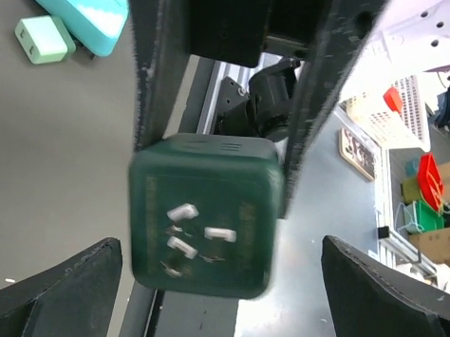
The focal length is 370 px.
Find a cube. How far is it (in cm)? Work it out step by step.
Position in the image: (46, 43)
Edges: (23, 49), (64, 28)
Size in the image = √((64 − 23)² + (49 − 28)²) = 46 px
Physical size ≈ 4.8 cm
Distance = focal length × physical size / size in the image = 370 × 4.8 / 46 = 38.6 cm
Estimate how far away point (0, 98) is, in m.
0.360
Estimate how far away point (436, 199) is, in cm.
354.7
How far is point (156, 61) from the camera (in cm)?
14.4
